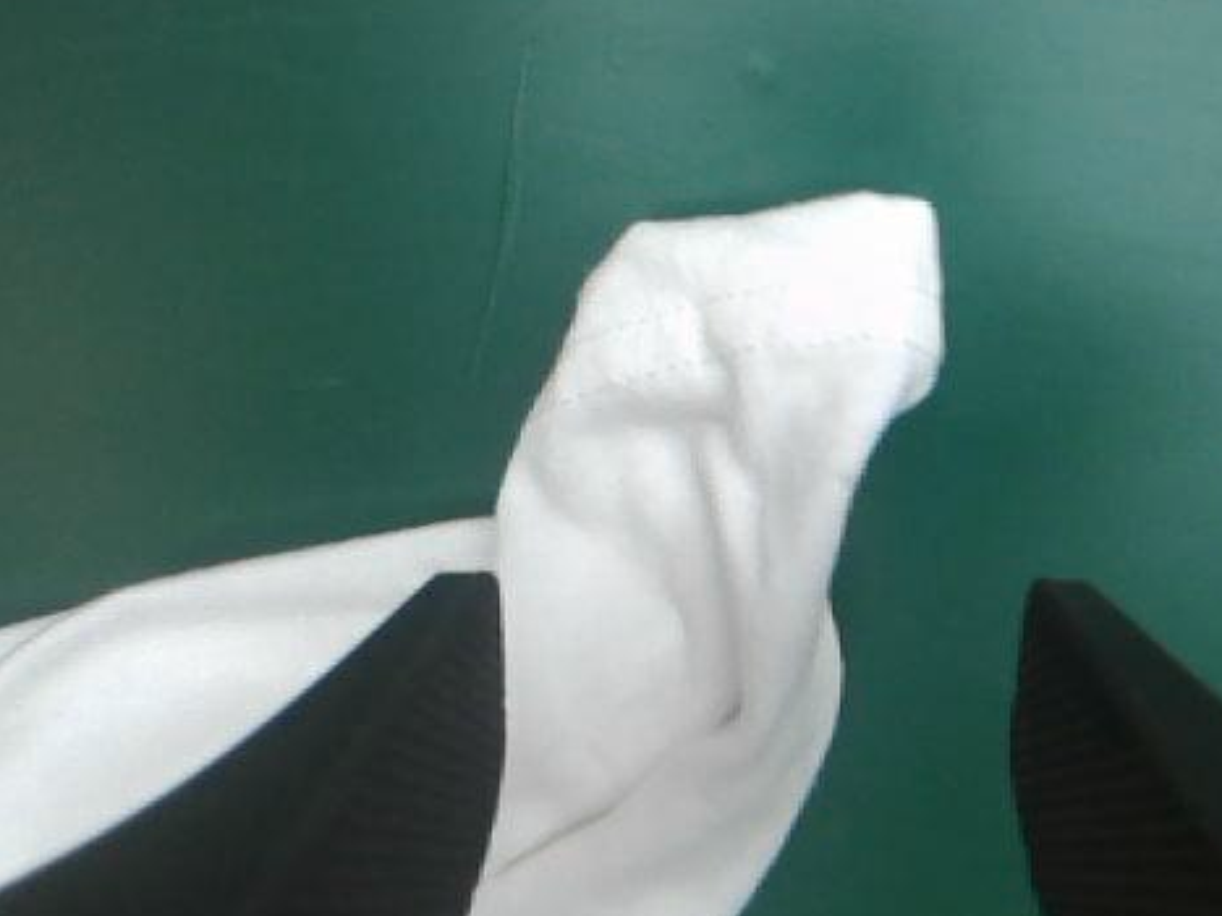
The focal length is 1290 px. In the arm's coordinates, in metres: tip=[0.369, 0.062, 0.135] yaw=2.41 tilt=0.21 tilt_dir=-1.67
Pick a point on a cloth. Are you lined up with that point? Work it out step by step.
Cloth: at (739, 357)
Spot straight below the gripper: (793, 537)
Offset right in the picture: about -0.007 m
Offset up in the picture: about 0.022 m
Picture right, in the arm's axes = (cos(yaw), sin(yaw)) = (cos(2.41), sin(2.41)) = (-0.744, 0.668)
Picture up, in the arm's axes = (-sin(yaw), cos(yaw)) = (-0.668, -0.744)
Move = offset right * picture right + offset up * picture up = -0.007 * (-0.744, 0.668) + 0.022 * (-0.668, -0.744) = (-0.009, -0.021) m
Target = tip + move = (0.369, 0.062) + (-0.009, -0.021) = (0.360, 0.041) m
Length of the move = sqrt((-0.009)^2 + (-0.021)^2) = 0.023 m
Lined up (within 0.02 m)? 0.023 >= 0.02, so no
